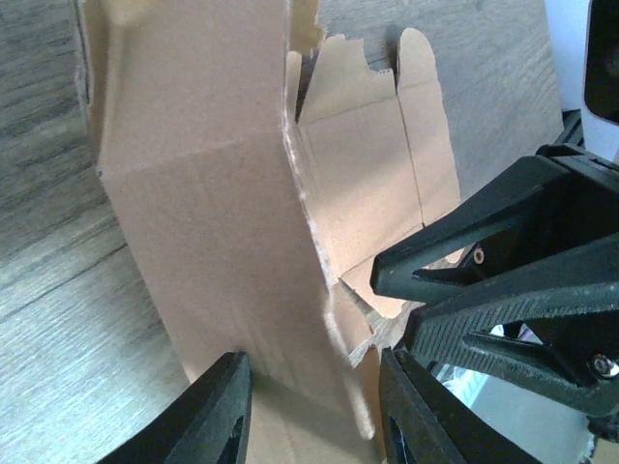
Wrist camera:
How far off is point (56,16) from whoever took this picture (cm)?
14.8

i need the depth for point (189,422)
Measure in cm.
6.1

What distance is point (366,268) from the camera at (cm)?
27.0

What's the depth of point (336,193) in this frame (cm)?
24.8

